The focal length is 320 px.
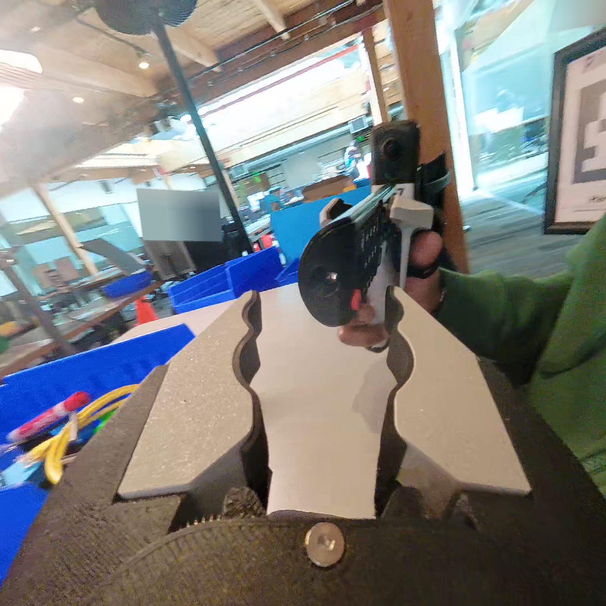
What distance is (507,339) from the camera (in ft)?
1.053

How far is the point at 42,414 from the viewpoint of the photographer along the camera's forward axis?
1.334 feet

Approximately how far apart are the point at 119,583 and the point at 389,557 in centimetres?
3.9

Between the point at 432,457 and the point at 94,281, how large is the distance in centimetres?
550.2

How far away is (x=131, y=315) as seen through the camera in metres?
4.531

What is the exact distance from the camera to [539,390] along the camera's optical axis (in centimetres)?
25.4

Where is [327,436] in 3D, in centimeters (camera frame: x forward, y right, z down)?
(27.3, 2.3, 11.8)

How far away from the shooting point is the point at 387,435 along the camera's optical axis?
7.3 centimetres

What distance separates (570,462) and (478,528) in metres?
0.026

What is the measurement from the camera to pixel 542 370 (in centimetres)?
26.8

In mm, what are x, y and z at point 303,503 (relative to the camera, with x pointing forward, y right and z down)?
(220, 2, 144)

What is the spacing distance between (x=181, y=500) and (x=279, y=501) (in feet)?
0.664

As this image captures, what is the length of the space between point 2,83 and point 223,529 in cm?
67.6

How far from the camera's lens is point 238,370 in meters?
0.090

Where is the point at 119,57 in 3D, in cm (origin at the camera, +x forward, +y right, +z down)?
(503.2, -252.6, -338.1)

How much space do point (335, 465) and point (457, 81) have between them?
20.379ft

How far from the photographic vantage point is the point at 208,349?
98 millimetres

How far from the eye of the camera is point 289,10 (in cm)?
517.6
